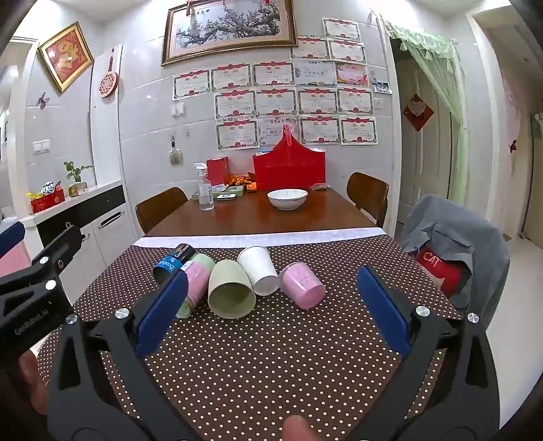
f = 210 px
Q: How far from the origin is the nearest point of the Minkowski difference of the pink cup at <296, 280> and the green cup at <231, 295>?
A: 1.9 in
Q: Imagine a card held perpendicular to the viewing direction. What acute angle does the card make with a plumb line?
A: 22°
